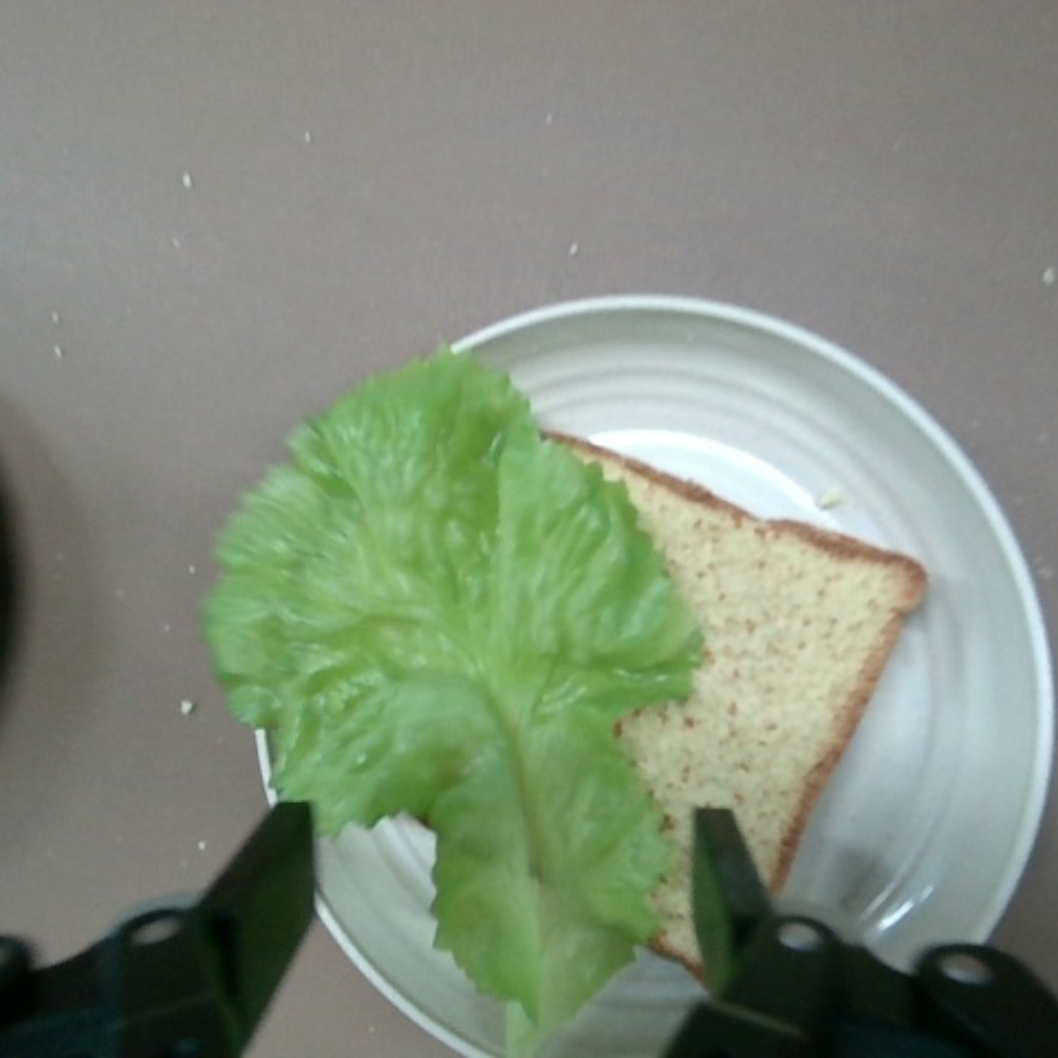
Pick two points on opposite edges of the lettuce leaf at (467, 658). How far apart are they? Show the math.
Physical span: about 14.0 cm
Edges: (290, 462), (660, 873)
Apparent span = sqrt((660 - 290)^2 + (873 - 462)^2) = 553 px
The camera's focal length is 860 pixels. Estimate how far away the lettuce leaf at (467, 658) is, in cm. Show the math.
Depth = focal length * physical span / apparent span = 860 * 14.0 / 553 = 21.8 cm
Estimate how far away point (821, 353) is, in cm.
20.6
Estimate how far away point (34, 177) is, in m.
0.294
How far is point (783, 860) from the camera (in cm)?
20.6
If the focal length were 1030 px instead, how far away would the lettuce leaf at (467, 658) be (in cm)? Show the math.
Depth = focal length * physical span / apparent span = 1030 * 14.0 / 553 = 26.1 cm
